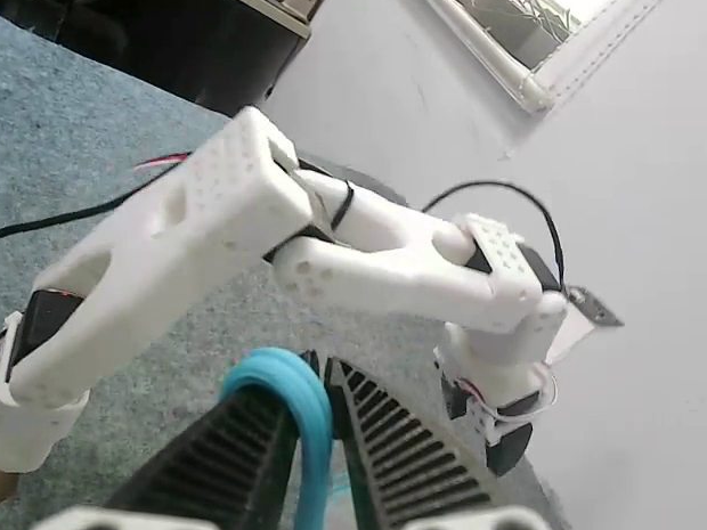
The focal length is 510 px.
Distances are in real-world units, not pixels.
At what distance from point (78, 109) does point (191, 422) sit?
33.5 cm

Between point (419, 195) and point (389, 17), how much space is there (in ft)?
1.27

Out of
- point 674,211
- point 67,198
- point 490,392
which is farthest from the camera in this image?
point 674,211

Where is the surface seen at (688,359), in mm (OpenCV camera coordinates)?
(318, 90, 484)

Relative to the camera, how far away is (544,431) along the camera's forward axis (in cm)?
57.4

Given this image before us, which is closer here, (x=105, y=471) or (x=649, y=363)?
(x=105, y=471)

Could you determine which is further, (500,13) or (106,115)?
(106,115)

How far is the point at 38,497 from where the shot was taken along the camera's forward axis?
0.28 meters

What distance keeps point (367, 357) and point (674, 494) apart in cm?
31.1

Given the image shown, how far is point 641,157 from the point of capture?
0.56 metres

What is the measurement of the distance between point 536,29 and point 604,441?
0.44 metres

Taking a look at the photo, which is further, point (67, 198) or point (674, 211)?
point (674, 211)

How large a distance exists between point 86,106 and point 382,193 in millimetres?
428

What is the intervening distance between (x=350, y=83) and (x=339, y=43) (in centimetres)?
12.2

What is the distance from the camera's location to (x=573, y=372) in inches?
22.19

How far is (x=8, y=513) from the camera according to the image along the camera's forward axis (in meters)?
0.27

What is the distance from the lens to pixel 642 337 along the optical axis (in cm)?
51.8

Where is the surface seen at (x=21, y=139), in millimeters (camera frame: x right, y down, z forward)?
(-279, -105, 438)

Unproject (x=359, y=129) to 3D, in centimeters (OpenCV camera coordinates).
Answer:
(1.2, -25.1, 95.1)

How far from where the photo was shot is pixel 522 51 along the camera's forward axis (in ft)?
0.78

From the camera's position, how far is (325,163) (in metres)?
0.76

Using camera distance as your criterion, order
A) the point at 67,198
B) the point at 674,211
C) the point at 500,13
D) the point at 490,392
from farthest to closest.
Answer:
the point at 674,211 > the point at 67,198 > the point at 490,392 > the point at 500,13

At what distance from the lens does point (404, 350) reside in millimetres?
570
